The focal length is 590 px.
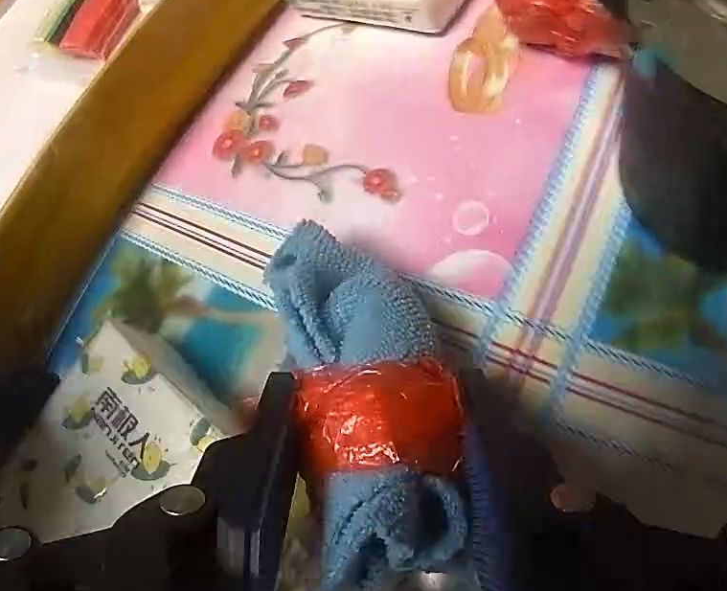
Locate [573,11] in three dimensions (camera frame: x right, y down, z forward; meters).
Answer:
(0.053, -0.071, 0.129)

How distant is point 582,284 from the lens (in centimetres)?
12.7

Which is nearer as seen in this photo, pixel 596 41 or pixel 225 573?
pixel 225 573

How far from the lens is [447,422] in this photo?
0.106m

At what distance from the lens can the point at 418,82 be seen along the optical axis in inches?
6.53

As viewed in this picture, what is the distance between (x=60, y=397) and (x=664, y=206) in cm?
15.5

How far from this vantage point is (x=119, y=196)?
181 mm

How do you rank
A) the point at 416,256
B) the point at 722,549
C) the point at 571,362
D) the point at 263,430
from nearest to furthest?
the point at 722,549 → the point at 263,430 → the point at 571,362 → the point at 416,256

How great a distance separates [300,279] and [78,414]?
2.79 inches

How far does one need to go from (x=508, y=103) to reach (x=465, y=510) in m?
0.107

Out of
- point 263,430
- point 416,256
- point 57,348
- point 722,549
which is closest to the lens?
point 722,549

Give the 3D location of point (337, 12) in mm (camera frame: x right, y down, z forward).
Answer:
(-9, -94, 180)

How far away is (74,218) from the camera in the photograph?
16.9 centimetres

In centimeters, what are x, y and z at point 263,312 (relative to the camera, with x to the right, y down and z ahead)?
(-2.6, 0.5, 15.3)

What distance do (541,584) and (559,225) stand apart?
89 millimetres

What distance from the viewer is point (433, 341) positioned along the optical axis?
12.2cm

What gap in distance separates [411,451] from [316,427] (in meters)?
0.018

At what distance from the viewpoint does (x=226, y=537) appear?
76 millimetres

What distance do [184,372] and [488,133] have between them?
4.03 inches

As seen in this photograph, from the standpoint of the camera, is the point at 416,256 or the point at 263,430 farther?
the point at 416,256

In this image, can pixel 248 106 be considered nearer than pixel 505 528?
No

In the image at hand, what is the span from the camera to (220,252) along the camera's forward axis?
16.5 cm

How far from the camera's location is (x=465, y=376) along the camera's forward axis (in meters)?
0.114
